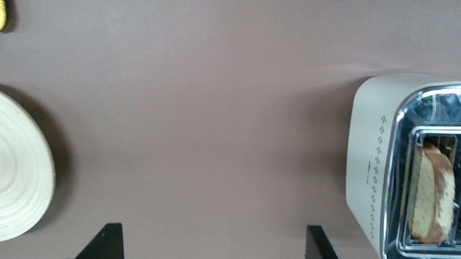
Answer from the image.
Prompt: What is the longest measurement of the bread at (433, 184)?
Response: 112 millimetres

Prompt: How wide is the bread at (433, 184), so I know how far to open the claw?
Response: 45 millimetres

